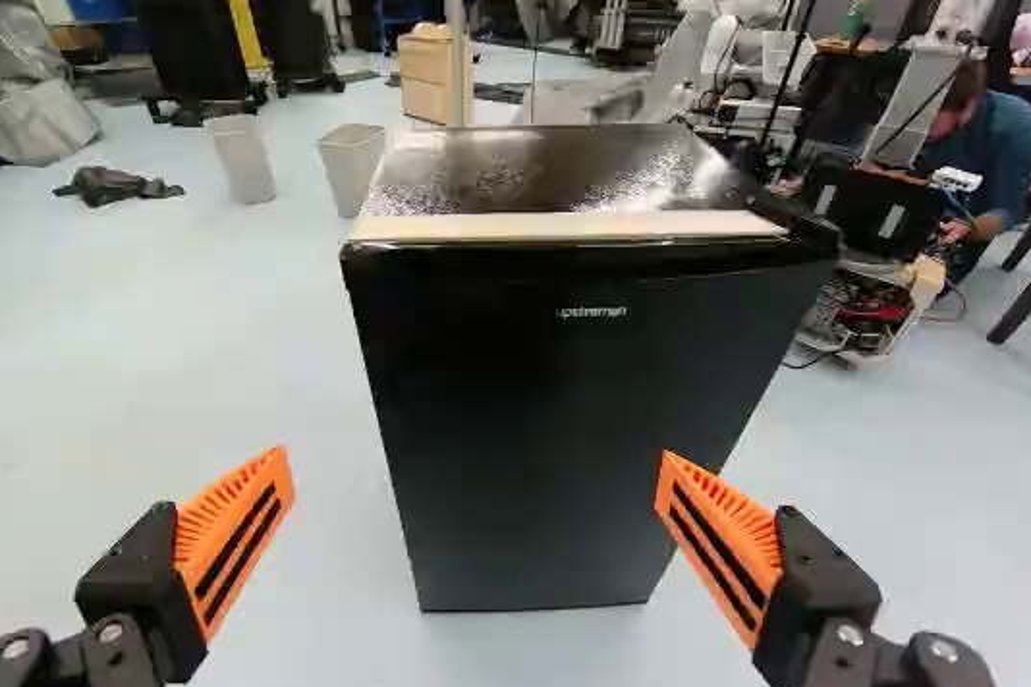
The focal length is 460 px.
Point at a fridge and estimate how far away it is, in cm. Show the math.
Position in the image: (558, 342)
Endpoints: (367, 373), (780, 360)
Span in the image = sqrt((780 - 367)^2 + (373 - 360)^2) = 413 px
True span: about 45.8 cm
Distance from the camera = focal length * true span / span in the image = 460 * 45.8 / 413 = 51.0 cm
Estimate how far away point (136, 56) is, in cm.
496.6
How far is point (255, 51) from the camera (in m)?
4.639
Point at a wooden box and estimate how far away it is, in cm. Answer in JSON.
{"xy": [427, 80], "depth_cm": 344.6}
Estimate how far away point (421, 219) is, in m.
0.482
